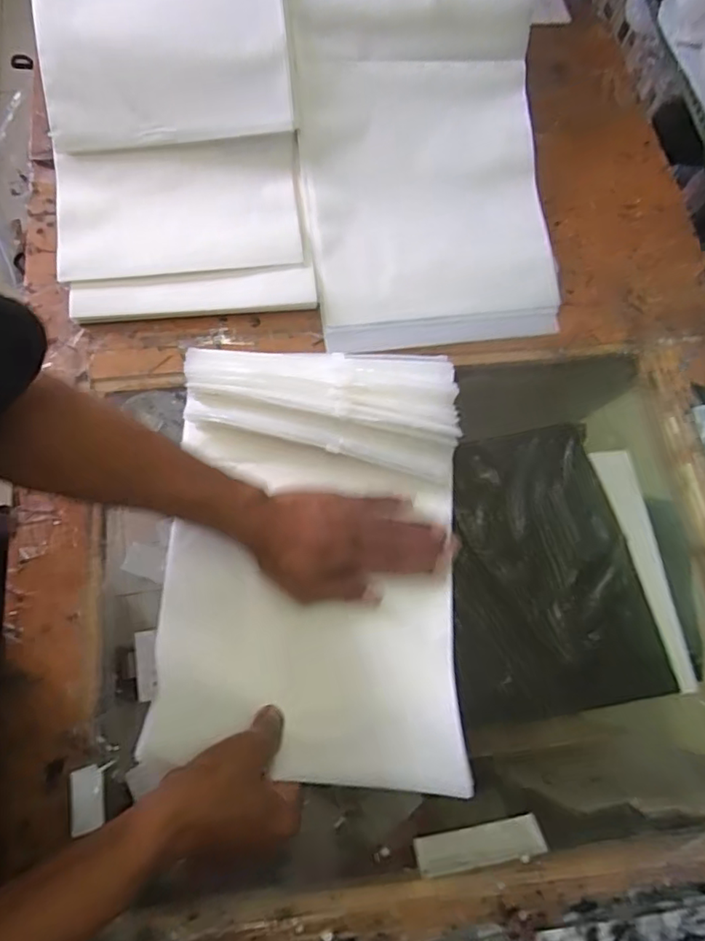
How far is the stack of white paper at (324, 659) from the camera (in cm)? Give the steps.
Edges: (301, 352), (301, 783)
True span ≈ 36.5 cm
Apparent span = 783 - 352 = 431 px
Focal length ≈ 580 px
Depth = focal length * true span / apparent span = 580 * 36.5 / 431 = 49.1 cm
